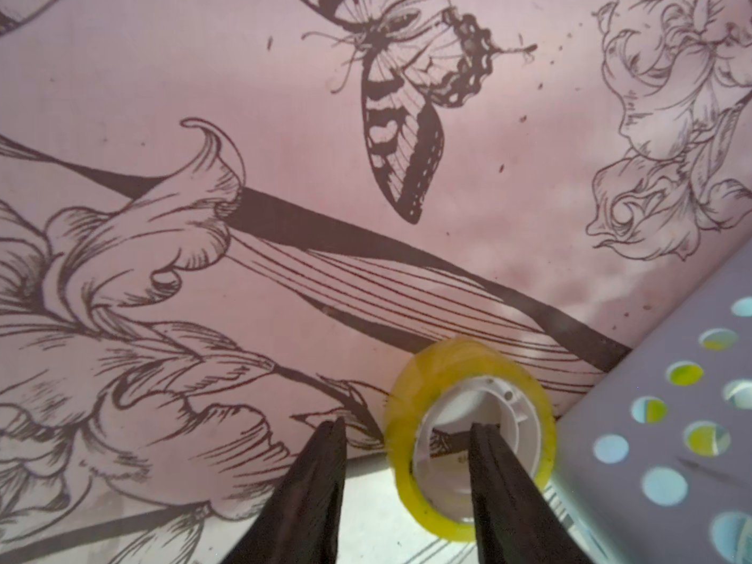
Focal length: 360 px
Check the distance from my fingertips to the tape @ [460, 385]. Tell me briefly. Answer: The gap from the gripper tips to the tape @ [460, 385] is around 20 mm.
